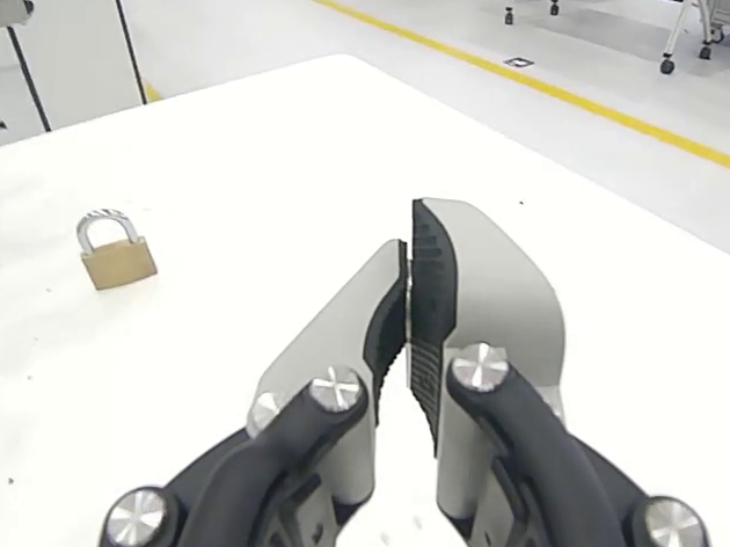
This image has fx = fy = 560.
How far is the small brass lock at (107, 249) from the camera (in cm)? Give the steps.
Physical span: about 4.6 cm
Endpoints: (81, 260), (140, 236)
Span in pixels = sqrt((140 - 81)^2 + (260 - 236)^2) = 64 px
Depth = focal length * physical span / span in pixels = 560 * 4.6 / 64 = 40.2 cm
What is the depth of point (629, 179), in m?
1.807
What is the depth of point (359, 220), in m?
0.467
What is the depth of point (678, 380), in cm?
32.1
